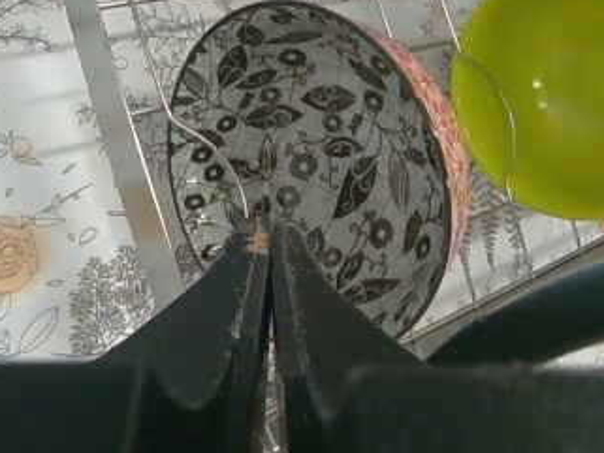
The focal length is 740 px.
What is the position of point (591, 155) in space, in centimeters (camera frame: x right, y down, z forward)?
(13.6, -3.4, 34.9)

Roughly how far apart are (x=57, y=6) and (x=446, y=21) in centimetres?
21.3

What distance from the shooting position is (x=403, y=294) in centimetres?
22.1

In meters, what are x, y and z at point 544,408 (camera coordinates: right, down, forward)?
(0.011, 0.008, 0.034)

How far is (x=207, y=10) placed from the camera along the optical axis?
0.330 m

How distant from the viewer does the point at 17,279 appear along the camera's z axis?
28.0 centimetres

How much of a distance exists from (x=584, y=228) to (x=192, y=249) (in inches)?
10.93

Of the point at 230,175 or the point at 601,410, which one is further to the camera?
the point at 230,175

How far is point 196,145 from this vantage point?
256 millimetres

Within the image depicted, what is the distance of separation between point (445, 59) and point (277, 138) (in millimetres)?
181

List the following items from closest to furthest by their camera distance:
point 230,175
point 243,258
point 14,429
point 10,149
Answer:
point 14,429 → point 243,258 → point 230,175 → point 10,149

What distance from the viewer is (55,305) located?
0.942 ft

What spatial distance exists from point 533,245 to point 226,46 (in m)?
0.252

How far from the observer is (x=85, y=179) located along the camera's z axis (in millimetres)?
296

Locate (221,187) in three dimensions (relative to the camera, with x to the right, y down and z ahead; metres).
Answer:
(-0.029, -0.014, 0.262)

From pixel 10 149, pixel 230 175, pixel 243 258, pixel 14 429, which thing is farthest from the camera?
pixel 10 149

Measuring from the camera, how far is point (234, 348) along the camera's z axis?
8.5 cm

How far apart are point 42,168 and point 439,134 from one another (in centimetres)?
16.1

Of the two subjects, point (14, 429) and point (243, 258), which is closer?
point (14, 429)

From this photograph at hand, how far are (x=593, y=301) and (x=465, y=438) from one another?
6.7cm

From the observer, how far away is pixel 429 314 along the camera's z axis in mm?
383

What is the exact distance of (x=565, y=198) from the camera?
13.68 inches
